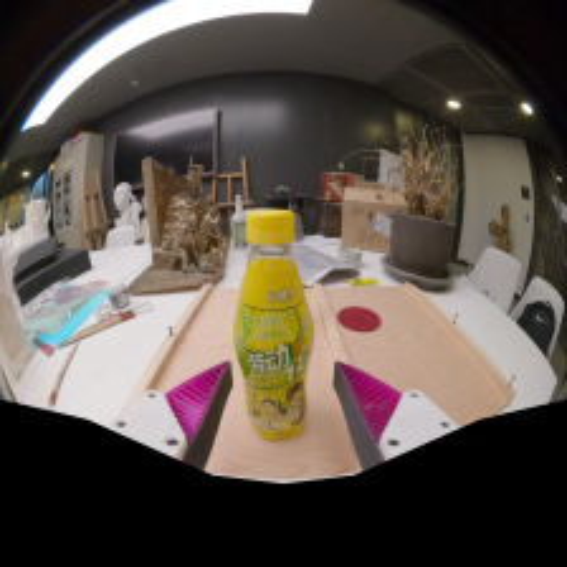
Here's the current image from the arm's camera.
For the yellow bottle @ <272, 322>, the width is 5 centimeters.
